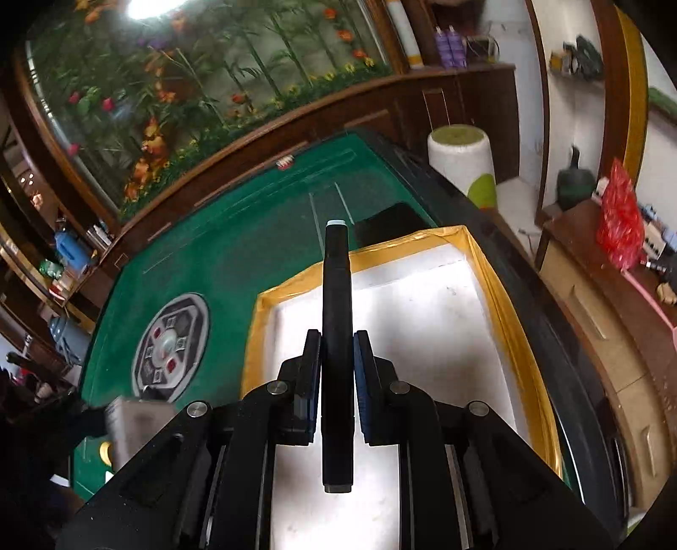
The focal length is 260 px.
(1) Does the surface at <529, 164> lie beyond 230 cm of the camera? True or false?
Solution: false
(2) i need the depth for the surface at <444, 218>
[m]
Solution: 0.259 m
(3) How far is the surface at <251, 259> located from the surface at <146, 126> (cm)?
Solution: 121.6 cm
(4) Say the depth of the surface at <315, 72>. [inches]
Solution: 37.6 in
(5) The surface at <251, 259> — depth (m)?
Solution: 0.354 m
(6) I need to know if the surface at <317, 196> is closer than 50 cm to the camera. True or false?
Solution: true
